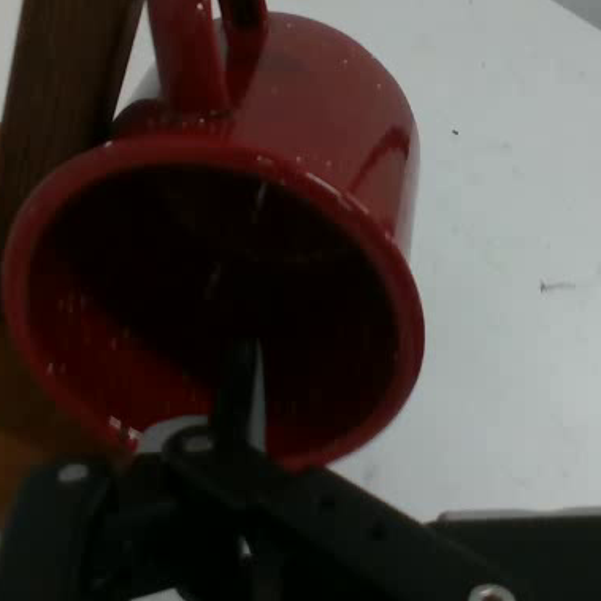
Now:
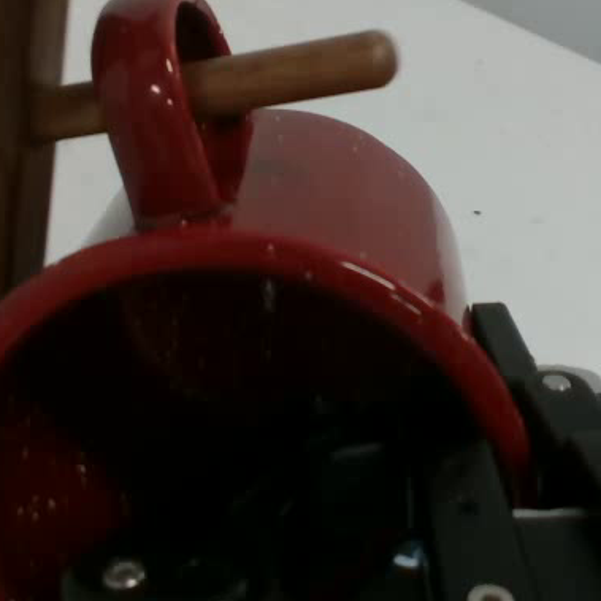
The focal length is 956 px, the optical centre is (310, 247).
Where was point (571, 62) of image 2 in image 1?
[553, 11]
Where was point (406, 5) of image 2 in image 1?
out of view
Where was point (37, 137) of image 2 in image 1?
out of view
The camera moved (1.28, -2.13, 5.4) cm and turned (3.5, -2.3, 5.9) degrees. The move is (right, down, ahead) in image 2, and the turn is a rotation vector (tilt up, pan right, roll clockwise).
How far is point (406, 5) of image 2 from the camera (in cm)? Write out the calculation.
Same point in image 1: out of view, so can't triangulate
Estimated depth ≈ 57.5 cm
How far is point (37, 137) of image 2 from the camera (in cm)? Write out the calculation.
Same point in image 1: out of view, so can't triangulate
Estimated depth ≈ 16.7 cm
